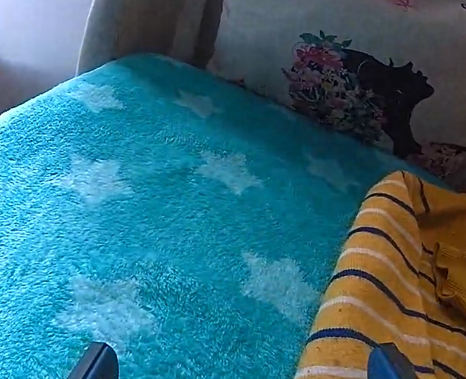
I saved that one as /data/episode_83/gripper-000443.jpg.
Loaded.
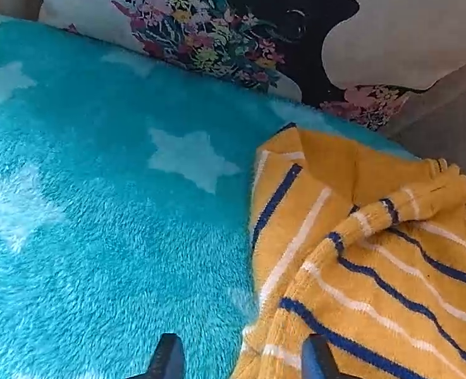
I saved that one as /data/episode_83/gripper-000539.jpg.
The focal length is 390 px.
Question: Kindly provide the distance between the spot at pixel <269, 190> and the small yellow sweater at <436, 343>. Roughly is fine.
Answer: Straight line: 0.12 m.

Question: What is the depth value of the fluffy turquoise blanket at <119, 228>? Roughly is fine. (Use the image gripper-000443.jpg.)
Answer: Depth: 0.24 m.

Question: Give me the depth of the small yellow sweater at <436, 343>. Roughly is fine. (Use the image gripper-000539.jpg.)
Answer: I'd estimate 0.16 m.

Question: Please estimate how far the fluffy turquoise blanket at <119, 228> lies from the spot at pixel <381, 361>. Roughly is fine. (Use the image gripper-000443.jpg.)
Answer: Roughly 0.18 m.

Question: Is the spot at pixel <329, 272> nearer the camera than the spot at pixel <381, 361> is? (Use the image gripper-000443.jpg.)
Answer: Nope.

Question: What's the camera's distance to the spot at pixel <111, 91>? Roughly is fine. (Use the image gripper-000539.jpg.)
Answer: It's 0.25 m away.

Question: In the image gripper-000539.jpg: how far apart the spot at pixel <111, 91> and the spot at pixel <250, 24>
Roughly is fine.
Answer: Around 0.10 m.

